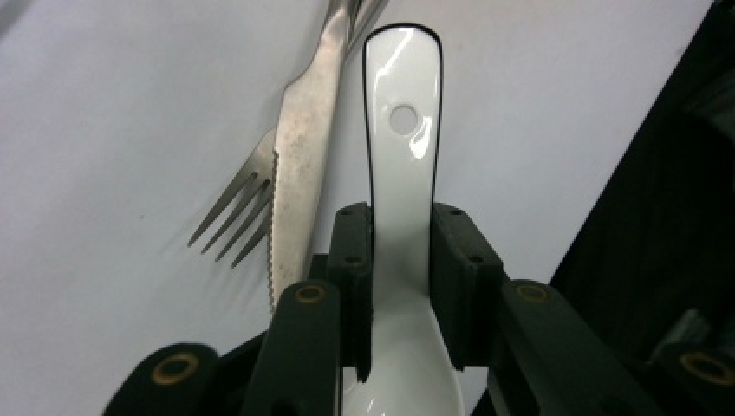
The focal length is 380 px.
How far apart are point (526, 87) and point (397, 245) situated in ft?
0.384

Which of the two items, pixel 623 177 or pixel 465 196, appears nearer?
pixel 465 196

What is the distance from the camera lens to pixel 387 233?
8.9 cm

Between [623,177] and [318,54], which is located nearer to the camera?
[318,54]

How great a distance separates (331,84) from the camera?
145mm

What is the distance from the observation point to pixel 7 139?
0.463 ft

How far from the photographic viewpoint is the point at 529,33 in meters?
0.168

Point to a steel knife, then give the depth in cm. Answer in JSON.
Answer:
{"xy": [299, 165], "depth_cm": 13.7}

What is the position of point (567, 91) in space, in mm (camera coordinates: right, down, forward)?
(90, -53, 167)

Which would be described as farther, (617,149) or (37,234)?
(617,149)

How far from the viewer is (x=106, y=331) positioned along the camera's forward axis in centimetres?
13.9

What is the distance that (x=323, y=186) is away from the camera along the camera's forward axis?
0.500 ft

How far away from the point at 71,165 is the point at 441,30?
159mm

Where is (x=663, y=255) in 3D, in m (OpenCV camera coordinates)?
(0.181, 0.029, 0.229)

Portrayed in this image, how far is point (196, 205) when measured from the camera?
0.480ft

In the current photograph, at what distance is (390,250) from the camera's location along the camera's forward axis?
0.291 ft

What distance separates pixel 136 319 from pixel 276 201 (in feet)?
0.230

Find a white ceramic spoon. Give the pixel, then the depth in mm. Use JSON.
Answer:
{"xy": [399, 174], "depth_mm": 90}

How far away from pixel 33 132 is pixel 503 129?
7.38 inches
